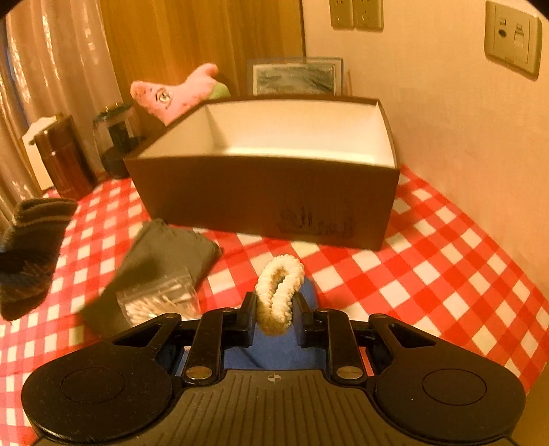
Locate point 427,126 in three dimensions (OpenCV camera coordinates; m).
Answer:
(0.257, -0.186, 0.346)

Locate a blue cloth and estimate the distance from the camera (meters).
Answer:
(275, 350), 0.220 meters

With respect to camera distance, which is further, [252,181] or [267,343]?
[252,181]

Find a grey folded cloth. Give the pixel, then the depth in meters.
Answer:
(165, 254), 0.316 meters

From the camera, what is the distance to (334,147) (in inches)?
18.16

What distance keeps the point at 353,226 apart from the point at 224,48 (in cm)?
55.9

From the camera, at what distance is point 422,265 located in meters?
0.27

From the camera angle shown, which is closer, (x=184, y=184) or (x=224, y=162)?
(x=224, y=162)

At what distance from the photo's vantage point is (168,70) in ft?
1.61

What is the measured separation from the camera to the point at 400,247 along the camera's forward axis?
29.7 cm

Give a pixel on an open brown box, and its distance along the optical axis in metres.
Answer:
(261, 199), 0.286 metres

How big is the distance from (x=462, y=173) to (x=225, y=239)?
37.2 cm

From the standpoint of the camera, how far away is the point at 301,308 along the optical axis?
0.11 m

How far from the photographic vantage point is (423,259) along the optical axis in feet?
0.91

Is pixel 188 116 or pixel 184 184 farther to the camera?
pixel 188 116

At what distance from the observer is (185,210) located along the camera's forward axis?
0.34m

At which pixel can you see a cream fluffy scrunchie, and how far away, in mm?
(280, 288), 141 mm

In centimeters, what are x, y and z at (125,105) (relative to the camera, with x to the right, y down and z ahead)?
(-32.1, -28.3, 43.1)

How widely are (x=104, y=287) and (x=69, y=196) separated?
1.084 feet

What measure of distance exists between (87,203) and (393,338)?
23.86 inches

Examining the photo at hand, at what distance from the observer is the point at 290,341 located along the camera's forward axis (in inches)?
8.82
